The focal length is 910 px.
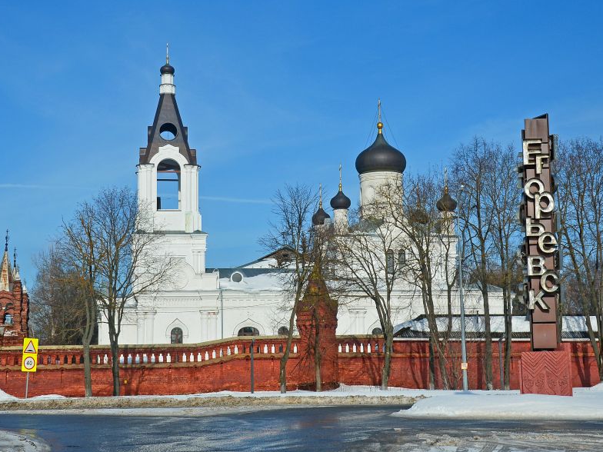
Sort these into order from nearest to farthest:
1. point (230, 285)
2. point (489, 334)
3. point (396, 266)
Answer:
point (489, 334)
point (396, 266)
point (230, 285)

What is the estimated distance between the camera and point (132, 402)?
106ft

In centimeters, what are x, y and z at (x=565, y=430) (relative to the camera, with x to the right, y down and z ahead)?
(474, 368, 1634)

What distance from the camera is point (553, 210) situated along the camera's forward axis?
25.2 meters

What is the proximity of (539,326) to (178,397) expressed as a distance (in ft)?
47.4

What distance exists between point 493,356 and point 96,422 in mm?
23494

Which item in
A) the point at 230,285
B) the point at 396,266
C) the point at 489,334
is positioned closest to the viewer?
the point at 489,334

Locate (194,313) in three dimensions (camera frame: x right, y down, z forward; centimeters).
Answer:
(-705, 577, 6020)

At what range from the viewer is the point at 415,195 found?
4075 centimetres

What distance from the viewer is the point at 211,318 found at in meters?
60.1

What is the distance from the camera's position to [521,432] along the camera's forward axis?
1616cm

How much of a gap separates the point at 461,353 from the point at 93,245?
1739 centimetres

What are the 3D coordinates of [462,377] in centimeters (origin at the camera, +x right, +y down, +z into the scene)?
(719, 675, 4065)

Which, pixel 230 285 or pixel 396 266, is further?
pixel 230 285

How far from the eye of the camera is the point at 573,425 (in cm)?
1780

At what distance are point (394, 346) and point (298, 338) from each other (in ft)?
19.2

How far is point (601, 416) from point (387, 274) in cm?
2086

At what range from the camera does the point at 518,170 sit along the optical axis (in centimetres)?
2520

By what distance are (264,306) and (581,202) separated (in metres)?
27.3

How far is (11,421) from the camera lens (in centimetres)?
2494

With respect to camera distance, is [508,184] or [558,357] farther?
[508,184]

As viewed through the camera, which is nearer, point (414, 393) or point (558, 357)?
point (558, 357)

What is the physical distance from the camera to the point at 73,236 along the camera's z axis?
40163mm
